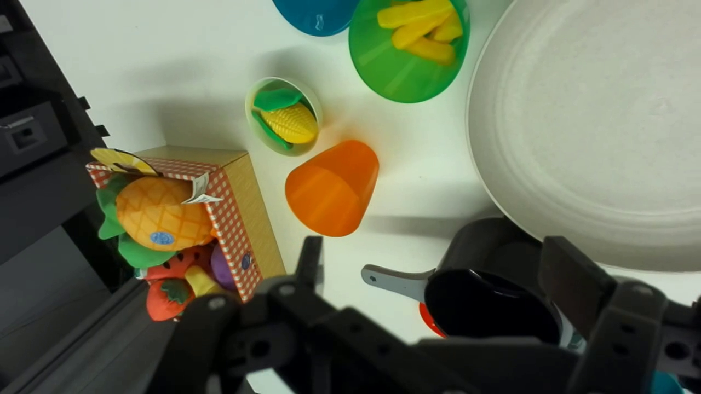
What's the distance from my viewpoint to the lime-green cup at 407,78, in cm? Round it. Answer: Close to 28 cm.
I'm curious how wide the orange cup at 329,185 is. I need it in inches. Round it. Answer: Something like 4 in.
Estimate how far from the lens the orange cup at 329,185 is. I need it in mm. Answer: 365 mm.
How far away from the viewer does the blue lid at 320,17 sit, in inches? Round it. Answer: The depth is 13 in.
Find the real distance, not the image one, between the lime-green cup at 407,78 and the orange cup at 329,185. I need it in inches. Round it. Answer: Straight line: 5 in.
